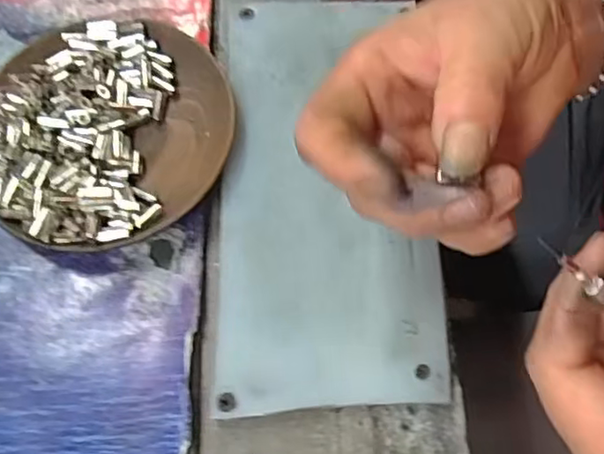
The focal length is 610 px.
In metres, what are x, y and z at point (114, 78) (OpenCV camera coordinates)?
(-0.088, -0.070, 0.290)

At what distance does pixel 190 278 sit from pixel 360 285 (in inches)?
2.85

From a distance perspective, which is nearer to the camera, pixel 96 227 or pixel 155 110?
pixel 96 227

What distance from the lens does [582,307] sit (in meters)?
0.182

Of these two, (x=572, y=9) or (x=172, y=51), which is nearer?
(x=572, y=9)

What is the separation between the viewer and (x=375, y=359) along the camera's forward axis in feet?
0.806

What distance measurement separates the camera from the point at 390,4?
1.018ft

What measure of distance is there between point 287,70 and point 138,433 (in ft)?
0.580

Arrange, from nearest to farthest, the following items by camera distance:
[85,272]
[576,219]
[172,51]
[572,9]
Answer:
[572,9], [85,272], [172,51], [576,219]

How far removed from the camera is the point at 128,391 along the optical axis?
9.79 inches

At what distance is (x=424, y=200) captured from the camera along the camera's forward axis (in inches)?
7.25

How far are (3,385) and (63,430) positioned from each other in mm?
32

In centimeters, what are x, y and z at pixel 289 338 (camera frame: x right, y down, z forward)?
(-0.5, 4.5, 24.9)

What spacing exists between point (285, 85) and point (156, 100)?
6.2 centimetres

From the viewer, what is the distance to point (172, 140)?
28.5 cm

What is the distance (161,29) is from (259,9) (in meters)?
0.051

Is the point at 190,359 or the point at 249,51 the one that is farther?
the point at 249,51

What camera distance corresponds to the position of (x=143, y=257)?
27.0 cm

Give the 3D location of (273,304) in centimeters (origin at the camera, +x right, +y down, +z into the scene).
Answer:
(-1.2, 3.2, 25.4)

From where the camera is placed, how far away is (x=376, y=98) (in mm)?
216

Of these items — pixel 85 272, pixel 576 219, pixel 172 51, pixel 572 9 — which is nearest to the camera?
pixel 572 9

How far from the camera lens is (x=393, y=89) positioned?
0.216m

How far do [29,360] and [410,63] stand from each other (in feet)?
0.628
